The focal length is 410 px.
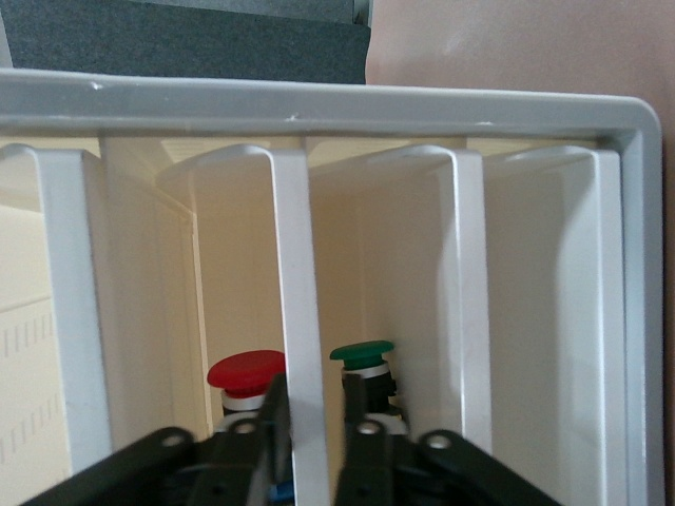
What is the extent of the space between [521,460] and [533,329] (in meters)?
0.076

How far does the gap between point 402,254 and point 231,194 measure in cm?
10.2

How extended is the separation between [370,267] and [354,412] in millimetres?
139

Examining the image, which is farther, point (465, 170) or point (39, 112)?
point (465, 170)

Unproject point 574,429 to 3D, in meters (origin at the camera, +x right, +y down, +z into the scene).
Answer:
(0.112, 0.083, 0.194)

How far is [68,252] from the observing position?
12.0 centimetres

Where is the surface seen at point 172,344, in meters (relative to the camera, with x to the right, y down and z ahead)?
(-0.096, 0.049, 0.232)

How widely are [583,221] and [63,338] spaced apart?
0.668 ft

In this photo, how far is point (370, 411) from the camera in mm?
234

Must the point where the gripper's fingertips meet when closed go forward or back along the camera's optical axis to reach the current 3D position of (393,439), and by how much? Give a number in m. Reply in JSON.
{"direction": "back", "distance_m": 0.042}

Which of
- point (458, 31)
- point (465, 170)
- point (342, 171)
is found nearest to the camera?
point (465, 170)

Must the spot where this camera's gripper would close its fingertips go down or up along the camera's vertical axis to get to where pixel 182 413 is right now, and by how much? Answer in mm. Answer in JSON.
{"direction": "down", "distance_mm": 28}

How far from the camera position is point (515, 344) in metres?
0.222

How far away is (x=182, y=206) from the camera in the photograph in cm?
29.2

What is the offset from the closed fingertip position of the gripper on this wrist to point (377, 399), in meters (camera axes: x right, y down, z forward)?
(0.031, 0.019, 0.070)

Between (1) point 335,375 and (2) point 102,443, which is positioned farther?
(1) point 335,375

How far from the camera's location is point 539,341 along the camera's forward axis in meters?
0.209

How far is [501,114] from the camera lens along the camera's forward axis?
14.8 cm

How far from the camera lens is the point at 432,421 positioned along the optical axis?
0.640 ft

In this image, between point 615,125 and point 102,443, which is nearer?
point 102,443

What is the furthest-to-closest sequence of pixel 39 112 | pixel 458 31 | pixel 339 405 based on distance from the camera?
pixel 458 31 → pixel 339 405 → pixel 39 112

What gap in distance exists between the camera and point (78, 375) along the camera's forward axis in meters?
0.122

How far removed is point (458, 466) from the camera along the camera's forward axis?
0.334ft

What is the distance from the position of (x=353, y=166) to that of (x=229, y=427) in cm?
11.0

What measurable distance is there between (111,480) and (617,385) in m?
0.191

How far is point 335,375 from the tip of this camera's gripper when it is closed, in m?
0.093

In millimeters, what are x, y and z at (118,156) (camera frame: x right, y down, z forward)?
(-76, -34, 138)
